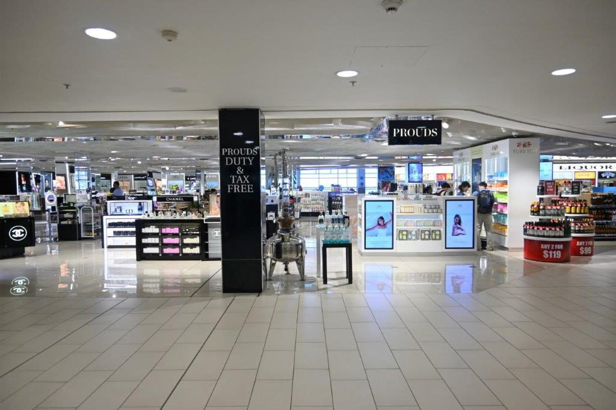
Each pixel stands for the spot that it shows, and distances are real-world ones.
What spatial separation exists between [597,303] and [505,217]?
486 centimetres

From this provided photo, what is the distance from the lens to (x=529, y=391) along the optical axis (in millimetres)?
3027

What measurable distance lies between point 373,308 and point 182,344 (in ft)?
8.26

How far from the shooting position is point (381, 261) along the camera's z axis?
8.30 meters

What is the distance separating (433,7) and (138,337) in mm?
4391

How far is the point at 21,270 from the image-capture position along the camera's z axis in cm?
796

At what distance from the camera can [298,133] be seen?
30.6 feet

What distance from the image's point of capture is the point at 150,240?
8.91 metres

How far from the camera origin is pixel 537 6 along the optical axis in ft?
8.79

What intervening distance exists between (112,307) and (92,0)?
13.9ft

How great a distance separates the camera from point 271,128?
28.4 ft

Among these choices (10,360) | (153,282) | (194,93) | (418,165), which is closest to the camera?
(10,360)

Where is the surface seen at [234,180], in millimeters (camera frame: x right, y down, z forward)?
(-1196, -408, 6051)

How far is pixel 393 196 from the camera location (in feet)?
29.8

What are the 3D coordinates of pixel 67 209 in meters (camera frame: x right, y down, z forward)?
(-8.20, 0.15, 12.59)

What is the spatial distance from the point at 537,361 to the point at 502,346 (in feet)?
1.19

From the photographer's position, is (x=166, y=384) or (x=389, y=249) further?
(x=389, y=249)

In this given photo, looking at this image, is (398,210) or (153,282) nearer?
(153,282)

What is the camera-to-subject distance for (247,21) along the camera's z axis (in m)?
2.89

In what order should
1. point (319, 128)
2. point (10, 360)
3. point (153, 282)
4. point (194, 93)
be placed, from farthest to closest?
point (319, 128)
point (153, 282)
point (194, 93)
point (10, 360)

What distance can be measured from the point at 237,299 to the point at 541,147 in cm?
1124

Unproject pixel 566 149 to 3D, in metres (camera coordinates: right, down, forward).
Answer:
(8.92, -1.90, 12.73)
